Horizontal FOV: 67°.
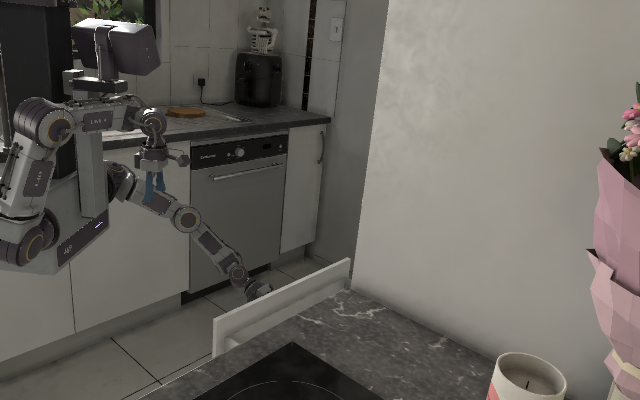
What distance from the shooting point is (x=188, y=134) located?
2021mm

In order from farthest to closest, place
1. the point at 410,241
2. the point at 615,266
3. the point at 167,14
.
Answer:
the point at 167,14 > the point at 410,241 > the point at 615,266

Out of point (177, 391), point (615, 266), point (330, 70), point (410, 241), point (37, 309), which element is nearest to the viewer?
point (615, 266)

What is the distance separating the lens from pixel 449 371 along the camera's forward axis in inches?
28.55

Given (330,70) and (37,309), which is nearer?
(37,309)

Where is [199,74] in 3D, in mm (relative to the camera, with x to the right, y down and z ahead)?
(-654, -681, 2639)

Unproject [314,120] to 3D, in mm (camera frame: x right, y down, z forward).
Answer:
(-29, -426, 2603)

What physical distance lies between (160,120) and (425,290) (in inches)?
28.83

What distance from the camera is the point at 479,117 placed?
708 mm

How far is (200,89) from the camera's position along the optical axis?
2673mm

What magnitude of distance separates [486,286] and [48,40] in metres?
1.018

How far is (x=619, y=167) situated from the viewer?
0.475 m

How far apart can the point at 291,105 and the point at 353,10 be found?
66.3 centimetres

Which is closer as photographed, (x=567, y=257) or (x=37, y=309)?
(x=567, y=257)

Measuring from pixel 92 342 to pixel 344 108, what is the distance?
1.658m

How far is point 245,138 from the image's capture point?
2303 mm

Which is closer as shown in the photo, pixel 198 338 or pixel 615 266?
pixel 615 266

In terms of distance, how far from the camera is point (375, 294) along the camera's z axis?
0.900 meters

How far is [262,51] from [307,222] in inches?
39.05

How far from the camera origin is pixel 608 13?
581mm

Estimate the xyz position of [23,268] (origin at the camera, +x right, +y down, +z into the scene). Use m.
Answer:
(-0.688, 0.159, 1.129)

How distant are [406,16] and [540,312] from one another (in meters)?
0.486

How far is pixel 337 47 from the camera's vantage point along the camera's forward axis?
2.580 m
